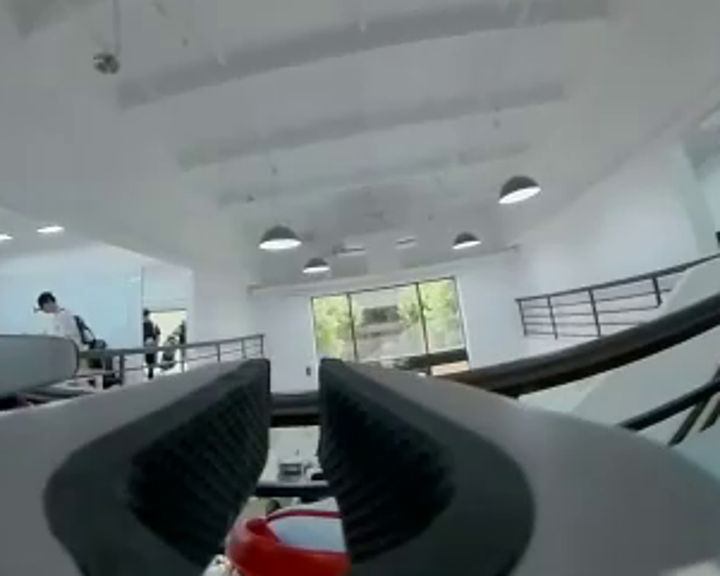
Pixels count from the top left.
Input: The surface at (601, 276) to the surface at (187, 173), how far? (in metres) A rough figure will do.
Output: It comes to 6.55 m.
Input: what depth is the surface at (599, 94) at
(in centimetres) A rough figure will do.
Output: Looks like 410 cm.
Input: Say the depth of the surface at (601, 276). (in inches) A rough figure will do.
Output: Roughly 212 in from the viewpoint.
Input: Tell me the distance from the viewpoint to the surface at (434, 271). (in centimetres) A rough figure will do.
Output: It's about 853 cm away.
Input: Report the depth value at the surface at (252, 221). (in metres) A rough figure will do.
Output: 6.77 m, roughly.
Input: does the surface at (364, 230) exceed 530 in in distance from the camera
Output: No
